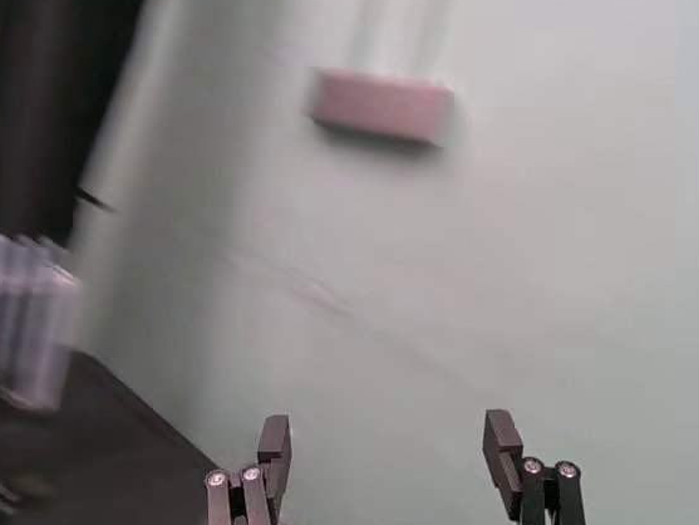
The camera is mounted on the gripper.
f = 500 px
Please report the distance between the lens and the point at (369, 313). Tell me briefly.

Along the camera's viewing axis, the point at (369, 313) is 711 mm out.

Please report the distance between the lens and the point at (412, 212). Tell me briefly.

Along the camera's viewing axis, the point at (412, 212) is 680 mm out.

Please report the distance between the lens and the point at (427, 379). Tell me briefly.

Along the camera's viewing axis, the point at (427, 379) is 663 mm out.

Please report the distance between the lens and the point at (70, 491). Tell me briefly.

Along the camera's viewing axis, the point at (70, 491) is 535 mm out.

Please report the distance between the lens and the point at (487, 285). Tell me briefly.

Along the camera's viewing axis, the point at (487, 285) is 621 mm out.

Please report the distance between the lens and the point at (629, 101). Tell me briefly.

Along the camera's viewing axis, the point at (629, 101) is 534 mm out.

